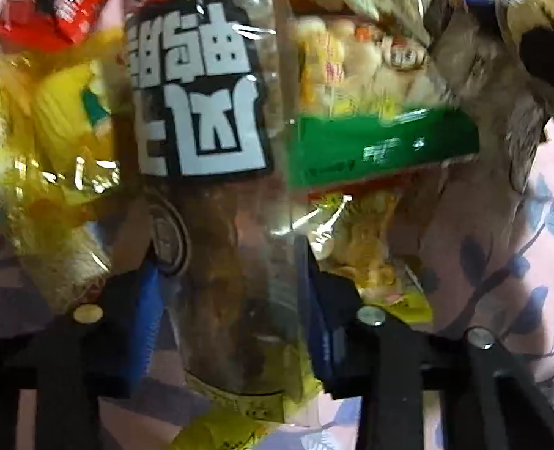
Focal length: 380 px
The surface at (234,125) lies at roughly 0.081 m from the camera.
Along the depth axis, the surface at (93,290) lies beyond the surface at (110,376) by 0.045 m.
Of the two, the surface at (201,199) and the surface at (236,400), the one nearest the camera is the surface at (201,199).
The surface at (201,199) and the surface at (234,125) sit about 0.019 m from each other.
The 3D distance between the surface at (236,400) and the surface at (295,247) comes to 0.052 m.
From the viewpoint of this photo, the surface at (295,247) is 0.096 m away.
